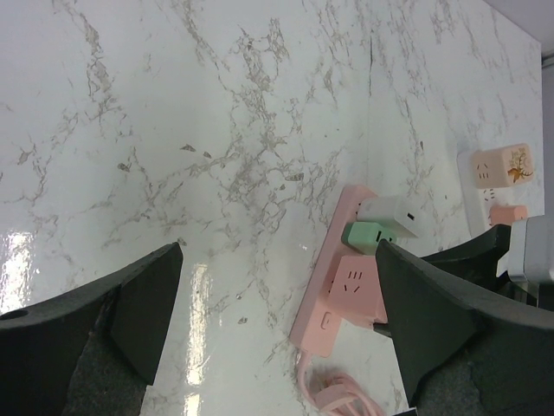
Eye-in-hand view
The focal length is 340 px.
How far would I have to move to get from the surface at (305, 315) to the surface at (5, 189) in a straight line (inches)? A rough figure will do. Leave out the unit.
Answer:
12
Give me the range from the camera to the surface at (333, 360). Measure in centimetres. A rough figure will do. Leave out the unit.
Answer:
41
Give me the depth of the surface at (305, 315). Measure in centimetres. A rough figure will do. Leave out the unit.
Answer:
37
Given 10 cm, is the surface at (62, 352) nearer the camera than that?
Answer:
Yes
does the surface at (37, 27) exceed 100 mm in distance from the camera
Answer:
Yes
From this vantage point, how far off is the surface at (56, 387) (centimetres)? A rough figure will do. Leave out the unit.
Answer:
7
